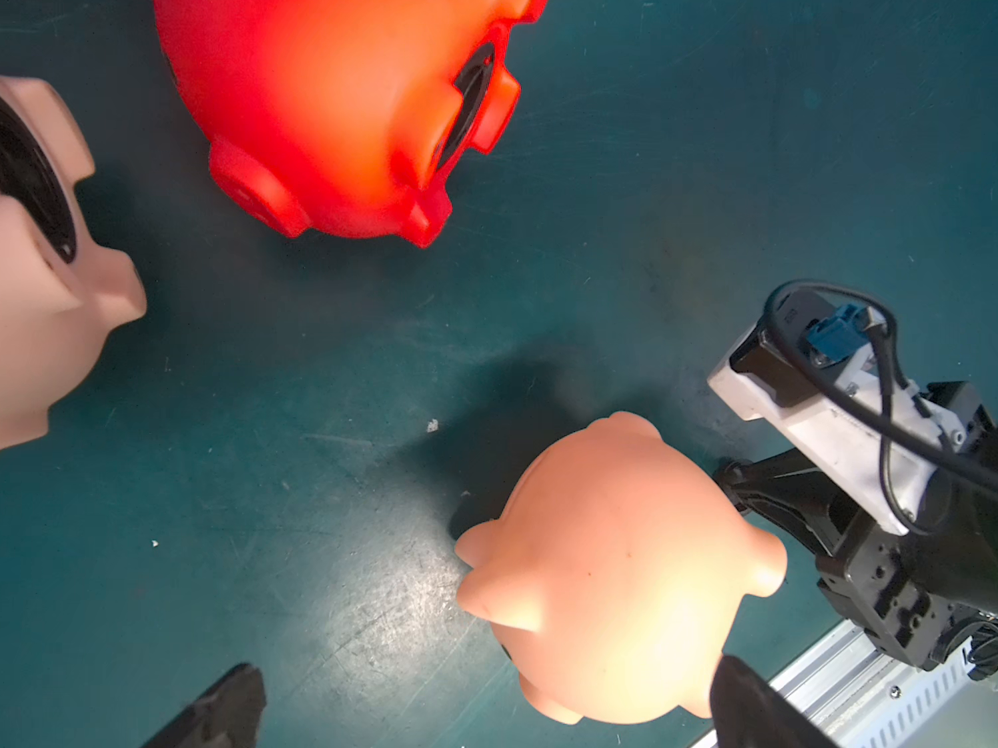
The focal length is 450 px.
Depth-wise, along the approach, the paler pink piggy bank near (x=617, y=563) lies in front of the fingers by 4.9 centimetres.
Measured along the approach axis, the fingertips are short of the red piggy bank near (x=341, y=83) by 7.8 centimetres.
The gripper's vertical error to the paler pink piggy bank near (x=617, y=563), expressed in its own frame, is 2.8 centimetres down.
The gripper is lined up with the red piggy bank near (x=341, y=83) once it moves 3.8 centimetres left and 10.4 centimetres up.
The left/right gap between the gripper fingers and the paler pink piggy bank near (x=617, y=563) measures 4.5 centimetres right.
